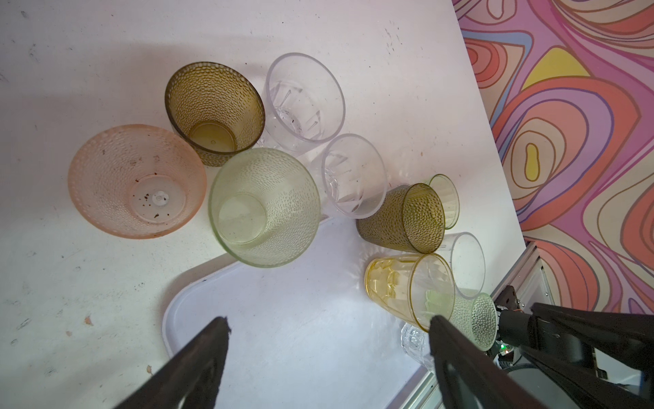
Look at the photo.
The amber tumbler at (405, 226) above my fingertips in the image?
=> yep
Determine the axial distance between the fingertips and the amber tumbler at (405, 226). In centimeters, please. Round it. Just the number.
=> 15
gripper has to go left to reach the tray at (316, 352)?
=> yep
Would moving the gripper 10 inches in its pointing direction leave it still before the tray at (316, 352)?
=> nope
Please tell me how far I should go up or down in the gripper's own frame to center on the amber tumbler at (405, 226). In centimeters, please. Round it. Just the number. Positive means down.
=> 5
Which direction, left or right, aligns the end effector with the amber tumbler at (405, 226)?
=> right
